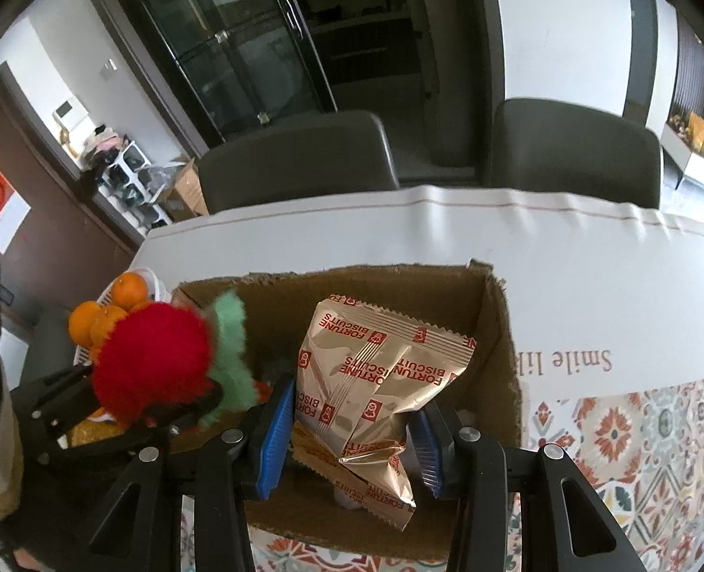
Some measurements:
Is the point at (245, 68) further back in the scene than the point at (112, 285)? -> yes
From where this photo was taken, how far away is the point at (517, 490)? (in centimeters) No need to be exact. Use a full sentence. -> The point at (517, 490) sits 6 cm from the camera.
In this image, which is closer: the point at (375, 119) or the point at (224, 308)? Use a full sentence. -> Of the point at (375, 119) and the point at (224, 308), the camera is closer to the point at (224, 308).
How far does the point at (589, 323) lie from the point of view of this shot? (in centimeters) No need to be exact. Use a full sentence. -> Seen from the camera, the point at (589, 323) lies at a depth of 24 cm.
